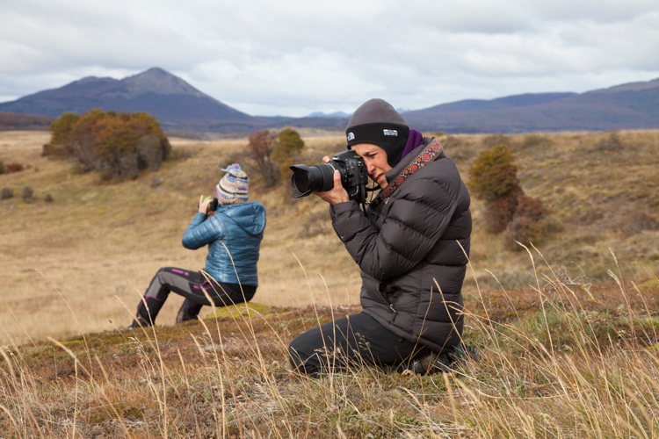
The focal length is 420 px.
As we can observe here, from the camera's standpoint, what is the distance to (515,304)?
5.01 m

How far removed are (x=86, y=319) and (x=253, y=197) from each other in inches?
970

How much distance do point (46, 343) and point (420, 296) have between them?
510 centimetres

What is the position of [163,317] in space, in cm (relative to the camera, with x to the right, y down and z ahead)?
(-333, 197, 842)

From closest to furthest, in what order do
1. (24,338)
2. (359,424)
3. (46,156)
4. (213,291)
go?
(359,424) → (213,291) → (24,338) → (46,156)

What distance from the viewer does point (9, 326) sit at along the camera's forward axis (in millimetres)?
8680

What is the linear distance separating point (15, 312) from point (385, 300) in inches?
490

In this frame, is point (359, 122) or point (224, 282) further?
point (224, 282)

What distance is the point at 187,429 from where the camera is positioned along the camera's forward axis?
216 cm

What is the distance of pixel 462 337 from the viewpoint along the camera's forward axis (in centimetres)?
378

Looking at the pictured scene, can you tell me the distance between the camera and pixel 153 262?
67.6ft

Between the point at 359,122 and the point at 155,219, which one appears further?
the point at 155,219

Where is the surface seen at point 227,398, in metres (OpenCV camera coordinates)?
(-0.63, 1.11, 2.60)

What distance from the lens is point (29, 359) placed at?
4383 millimetres

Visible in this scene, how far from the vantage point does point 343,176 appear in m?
2.77

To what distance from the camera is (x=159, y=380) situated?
2805mm

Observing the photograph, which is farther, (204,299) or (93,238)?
(93,238)

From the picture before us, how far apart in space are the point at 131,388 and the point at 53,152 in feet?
189

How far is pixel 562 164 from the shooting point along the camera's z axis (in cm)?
2566

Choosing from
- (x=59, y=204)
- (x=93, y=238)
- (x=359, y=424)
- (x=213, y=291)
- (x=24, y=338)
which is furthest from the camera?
(x=59, y=204)

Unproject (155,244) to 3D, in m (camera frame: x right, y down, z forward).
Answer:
(-10.58, 1.52, 25.39)

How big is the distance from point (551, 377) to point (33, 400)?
3.03 meters

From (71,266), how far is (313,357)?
21117 mm
